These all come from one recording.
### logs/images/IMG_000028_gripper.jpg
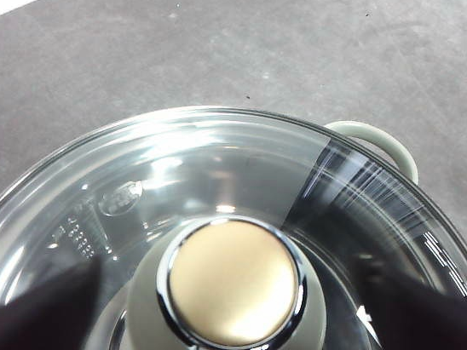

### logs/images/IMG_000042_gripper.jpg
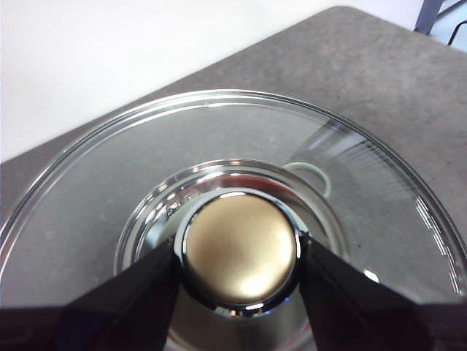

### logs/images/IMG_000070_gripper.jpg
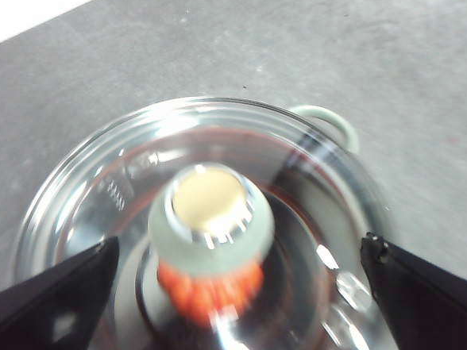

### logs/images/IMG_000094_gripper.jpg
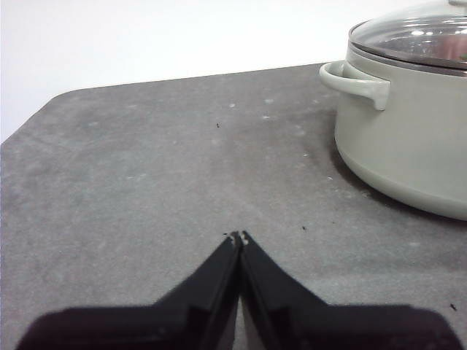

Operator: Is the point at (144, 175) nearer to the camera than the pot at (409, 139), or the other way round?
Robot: The pot at (409, 139)
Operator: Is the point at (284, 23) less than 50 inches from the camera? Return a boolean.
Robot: True
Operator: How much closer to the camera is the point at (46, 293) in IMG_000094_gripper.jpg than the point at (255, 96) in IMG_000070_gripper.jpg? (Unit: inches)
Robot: 8.2 inches
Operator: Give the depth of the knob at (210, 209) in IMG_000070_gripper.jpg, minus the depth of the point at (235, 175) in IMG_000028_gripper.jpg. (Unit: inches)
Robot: -1.9 inches
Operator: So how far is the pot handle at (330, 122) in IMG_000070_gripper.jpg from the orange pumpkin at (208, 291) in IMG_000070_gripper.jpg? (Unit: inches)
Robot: 6.6 inches
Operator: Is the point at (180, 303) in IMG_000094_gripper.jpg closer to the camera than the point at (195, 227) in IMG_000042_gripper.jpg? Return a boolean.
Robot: True
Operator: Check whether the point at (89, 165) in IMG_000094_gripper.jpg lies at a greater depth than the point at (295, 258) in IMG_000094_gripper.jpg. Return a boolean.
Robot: True
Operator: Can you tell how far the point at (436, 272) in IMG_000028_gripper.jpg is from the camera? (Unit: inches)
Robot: 7.6 inches
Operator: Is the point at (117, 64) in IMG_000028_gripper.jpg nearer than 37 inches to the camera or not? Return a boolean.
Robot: True
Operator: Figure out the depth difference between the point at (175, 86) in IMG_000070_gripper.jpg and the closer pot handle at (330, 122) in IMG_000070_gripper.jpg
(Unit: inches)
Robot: 7.1 inches
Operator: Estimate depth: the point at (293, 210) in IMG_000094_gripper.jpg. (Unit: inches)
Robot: 12.9 inches
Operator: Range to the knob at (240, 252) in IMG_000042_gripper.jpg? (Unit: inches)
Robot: 4.2 inches
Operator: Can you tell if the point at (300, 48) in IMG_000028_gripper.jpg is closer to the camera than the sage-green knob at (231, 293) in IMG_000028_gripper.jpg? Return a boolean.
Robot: False
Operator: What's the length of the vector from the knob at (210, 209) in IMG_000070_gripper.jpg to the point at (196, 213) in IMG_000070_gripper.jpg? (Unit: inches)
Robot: 0.3 inches
